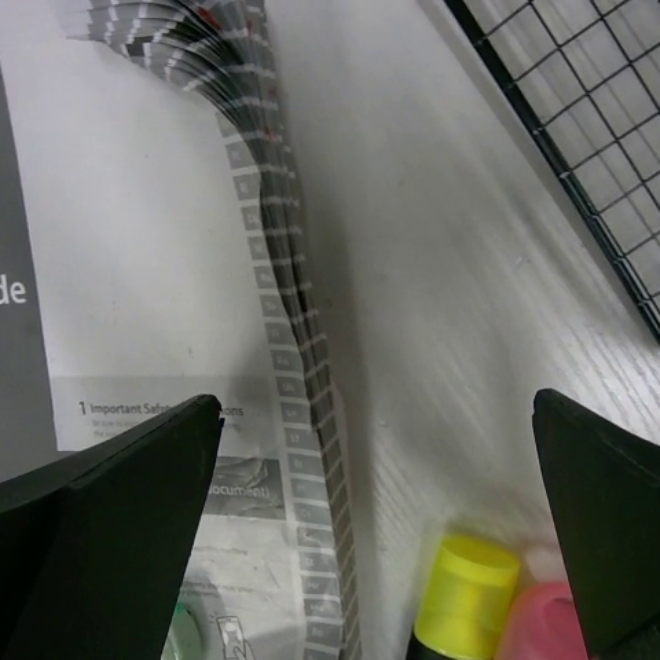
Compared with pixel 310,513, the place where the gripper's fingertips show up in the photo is higher.
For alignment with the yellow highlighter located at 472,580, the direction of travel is right.
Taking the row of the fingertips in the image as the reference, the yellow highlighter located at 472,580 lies below it.
